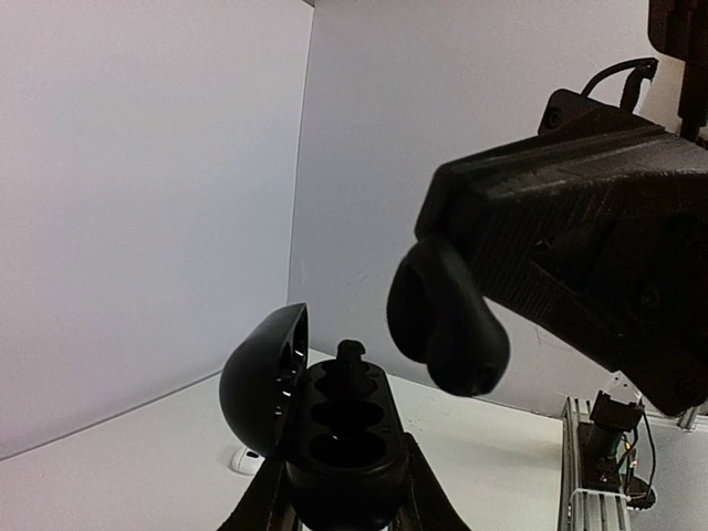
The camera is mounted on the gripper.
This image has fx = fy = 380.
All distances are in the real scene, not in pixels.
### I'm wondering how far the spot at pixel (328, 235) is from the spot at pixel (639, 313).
Estimated: 34.6 in.

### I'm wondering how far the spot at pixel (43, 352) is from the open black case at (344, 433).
Estimated: 23.9 in.

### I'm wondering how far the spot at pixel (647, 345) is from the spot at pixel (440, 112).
Estimated: 30.7 in.

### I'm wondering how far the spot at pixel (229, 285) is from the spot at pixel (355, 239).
Estimated: 12.5 in.

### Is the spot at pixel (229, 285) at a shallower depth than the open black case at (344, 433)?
Nope

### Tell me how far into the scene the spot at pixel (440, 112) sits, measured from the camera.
It's 30.1 in away.

